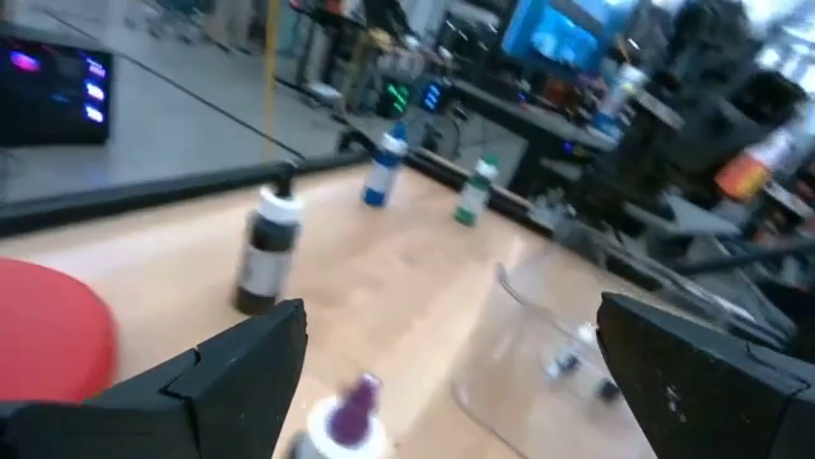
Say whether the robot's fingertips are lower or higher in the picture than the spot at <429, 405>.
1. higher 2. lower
1

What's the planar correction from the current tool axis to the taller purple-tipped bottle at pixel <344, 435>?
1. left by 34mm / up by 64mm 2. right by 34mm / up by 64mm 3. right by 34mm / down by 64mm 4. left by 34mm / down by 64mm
4

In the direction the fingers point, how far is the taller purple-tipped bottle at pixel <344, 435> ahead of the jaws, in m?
0.018m.

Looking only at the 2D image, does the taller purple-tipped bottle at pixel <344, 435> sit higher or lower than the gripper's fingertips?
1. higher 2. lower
2

